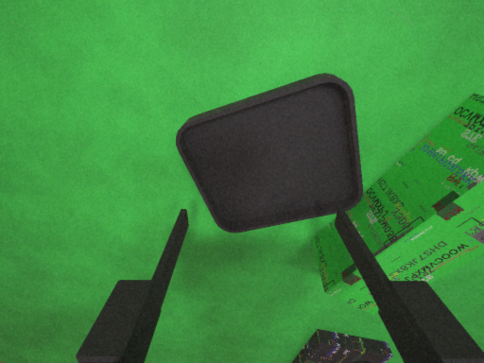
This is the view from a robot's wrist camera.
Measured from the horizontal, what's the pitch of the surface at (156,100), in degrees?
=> 0°.
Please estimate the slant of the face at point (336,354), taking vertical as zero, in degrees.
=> 90°.
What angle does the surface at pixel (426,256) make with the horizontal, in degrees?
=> 0°.
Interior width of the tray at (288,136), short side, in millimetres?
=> 96 millimetres.
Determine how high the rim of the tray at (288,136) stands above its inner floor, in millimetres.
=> 11 millimetres.
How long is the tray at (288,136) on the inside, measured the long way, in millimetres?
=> 111 millimetres.
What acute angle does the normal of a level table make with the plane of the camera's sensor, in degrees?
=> 57°.
